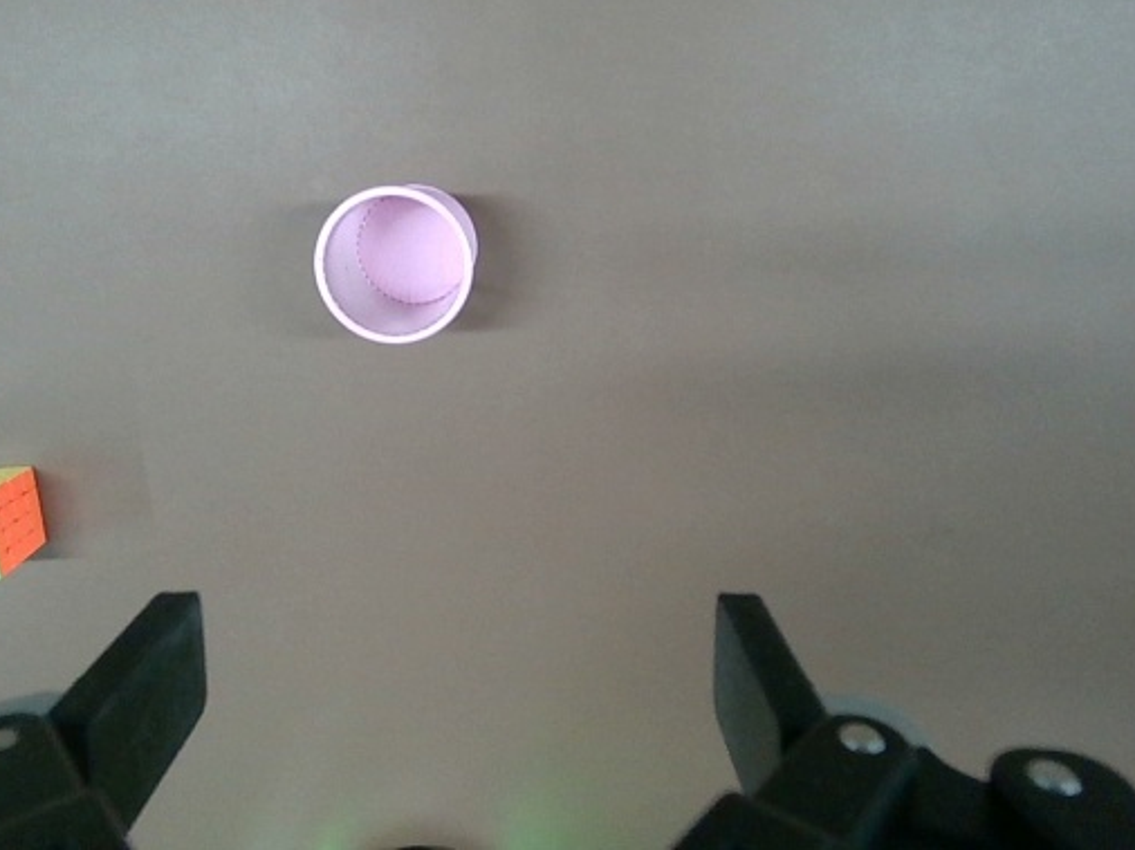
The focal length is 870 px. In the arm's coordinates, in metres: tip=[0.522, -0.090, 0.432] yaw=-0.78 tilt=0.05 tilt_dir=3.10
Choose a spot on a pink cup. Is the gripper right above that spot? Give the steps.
Pink cup: pixel (398, 250)
Going straight down, the gripper lands at: (525, 333)
Offset right in the picture ≈ -0.082 m
Offset up in the picture ≈ 0.059 m
Picture right, in the arm's axes = (cos(yaw), sin(yaw)) = (cos(-0.78), sin(-0.78)) = (0.711, -0.703)
Picture up, in the arm's axes = (-sin(yaw), cos(yaw)) = (0.703, 0.711)
Move = offset right × picture right + offset up × picture up = -0.082 × (0.711, -0.703) + 0.059 × (0.703, 0.711) = (-0.017, 0.100) m
Target = tip + move = (0.522, -0.090) + (-0.017, 0.100) = (0.505, 0.010) m
Length of the move = √((-0.017)² + 0.100²) = 0.101 m
Lined up (within 0.02 m)? 0.101 ≥ 0.02, so no
